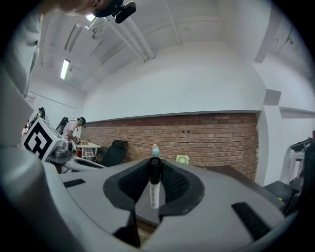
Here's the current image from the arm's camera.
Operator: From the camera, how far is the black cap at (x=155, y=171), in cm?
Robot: Along the camera's viewing axis, the black cap at (x=155, y=171) is 9.4 cm out.
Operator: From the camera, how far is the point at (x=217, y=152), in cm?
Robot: Along the camera's viewing axis, the point at (x=217, y=152) is 74.1 cm out.
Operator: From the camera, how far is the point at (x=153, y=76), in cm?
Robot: Along the camera's viewing axis, the point at (x=153, y=76) is 122.2 cm out.
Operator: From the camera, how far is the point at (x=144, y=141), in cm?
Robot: Along the camera's viewing axis, the point at (x=144, y=141) is 118.2 cm out.
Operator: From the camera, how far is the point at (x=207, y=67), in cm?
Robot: Along the camera's viewing axis, the point at (x=207, y=67) is 85.2 cm out.
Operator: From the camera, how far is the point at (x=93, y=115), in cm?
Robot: Along the camera's viewing axis, the point at (x=93, y=115) is 197.1 cm out.
